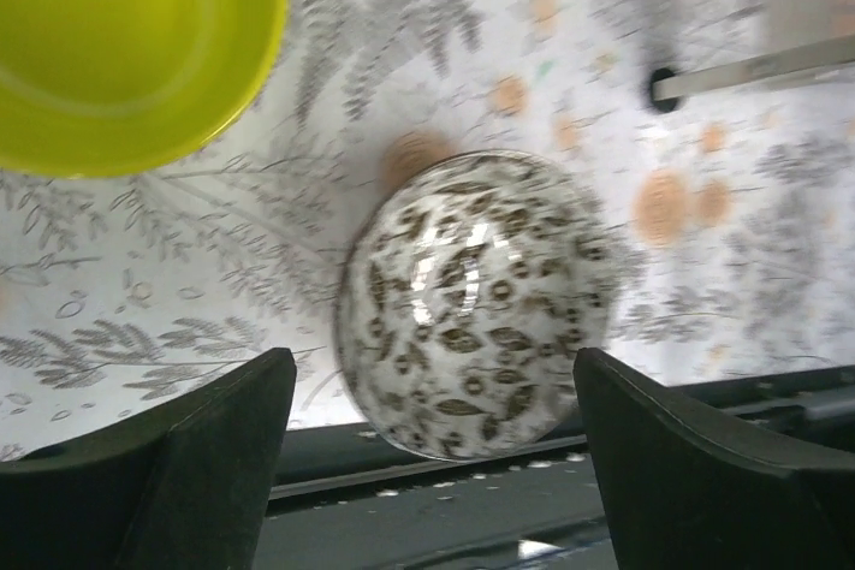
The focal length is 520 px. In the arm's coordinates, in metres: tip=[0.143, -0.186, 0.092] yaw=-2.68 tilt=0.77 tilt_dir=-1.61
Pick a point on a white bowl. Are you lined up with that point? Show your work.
White bowl: pixel (479, 288)
Going straight down, the gripper lands at: (355, 290)
Gap right in the image: about 0.048 m
Gap up in the image: about 0.002 m
Image right, in the arm's axes = (cos(yaw), sin(yaw)) = (cos(-2.68), sin(-2.68)) = (-0.895, -0.445)
Image up, in the arm's axes = (-sin(yaw), cos(yaw)) = (0.445, -0.895)
Move = gap right * image right + gap up * image up = 0.048 * (-0.895, -0.445) + 0.002 * (0.445, -0.895) = (-0.042, -0.023) m
New position = tip + move = (0.143, -0.186) + (-0.042, -0.023) = (0.101, -0.209) m
Distance to move = sqrt((-0.042)^2 + (-0.023)^2) = 0.048 m
Lined up (within 0.02 m)? 0.048 >= 0.02, so no
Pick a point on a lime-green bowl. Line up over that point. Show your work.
Lime-green bowl: pixel (93, 82)
Going straight down, the gripper lands at: (355, 290)
Gap right in the image: about -0.088 m
Gap up in the image: about 0.079 m
Image right, in the arm's axes = (cos(yaw), sin(yaw)) = (cos(-2.68), sin(-2.68)) = (-0.895, -0.445)
Image up, in the arm's axes = (-sin(yaw), cos(yaw)) = (0.445, -0.895)
Move = gap right * image right + gap up * image up = -0.088 * (-0.895, -0.445) + 0.079 * (0.445, -0.895) = (0.114, -0.032) m
New position = tip + move = (0.143, -0.186) + (0.114, -0.032) = (0.257, -0.218) m
Distance to move = sqrt(0.114^2 + (-0.032)^2) = 0.118 m
Lined up before the move (within 0.02 m)? 0.118 >= 0.02, so no
